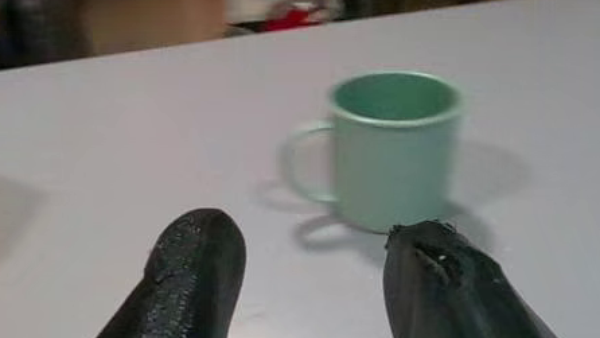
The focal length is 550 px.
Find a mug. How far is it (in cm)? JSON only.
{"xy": [416, 142], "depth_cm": 30.2}
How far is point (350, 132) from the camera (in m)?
0.305
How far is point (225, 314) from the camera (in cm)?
7.8
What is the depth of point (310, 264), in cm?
31.0
